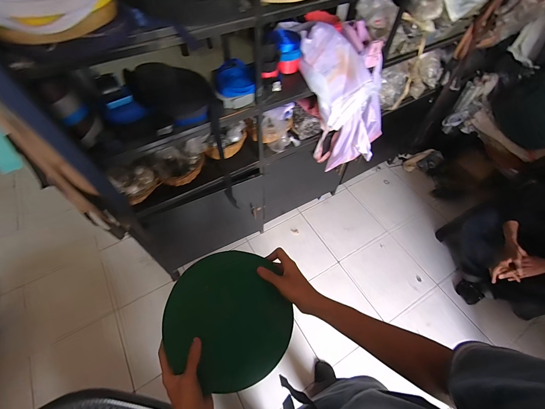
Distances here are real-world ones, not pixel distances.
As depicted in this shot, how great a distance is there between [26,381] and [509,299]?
234.8cm

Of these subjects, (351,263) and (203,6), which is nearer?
(203,6)

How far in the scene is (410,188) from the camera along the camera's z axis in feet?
5.865

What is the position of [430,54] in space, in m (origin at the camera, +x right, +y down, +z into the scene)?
(0.757, -0.718, 1.234)

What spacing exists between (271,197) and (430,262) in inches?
41.62

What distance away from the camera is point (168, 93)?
705 mm

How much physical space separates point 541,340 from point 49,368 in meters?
2.415

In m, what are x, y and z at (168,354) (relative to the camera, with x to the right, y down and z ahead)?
(-0.167, 0.241, 0.414)

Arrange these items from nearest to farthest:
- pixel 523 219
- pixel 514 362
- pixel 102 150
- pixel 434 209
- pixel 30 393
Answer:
1. pixel 514 362
2. pixel 102 150
3. pixel 30 393
4. pixel 523 219
5. pixel 434 209

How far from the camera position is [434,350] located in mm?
383

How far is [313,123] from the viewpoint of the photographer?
1.110 meters

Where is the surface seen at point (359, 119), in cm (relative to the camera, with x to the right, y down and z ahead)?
(37.1, -36.2, 109.1)

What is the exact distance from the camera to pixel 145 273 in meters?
1.457

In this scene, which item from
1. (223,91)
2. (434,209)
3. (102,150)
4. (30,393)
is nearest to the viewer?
(102,150)

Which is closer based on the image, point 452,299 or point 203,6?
point 203,6

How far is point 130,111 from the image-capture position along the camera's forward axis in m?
0.686

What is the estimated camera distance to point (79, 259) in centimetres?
147.9

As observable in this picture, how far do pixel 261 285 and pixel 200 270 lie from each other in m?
0.122

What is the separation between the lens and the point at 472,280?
1397 mm

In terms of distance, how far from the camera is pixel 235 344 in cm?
46.2

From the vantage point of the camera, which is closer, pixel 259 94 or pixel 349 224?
pixel 259 94

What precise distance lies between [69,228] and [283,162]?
135.6 centimetres

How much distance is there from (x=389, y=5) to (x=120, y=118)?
0.975 metres
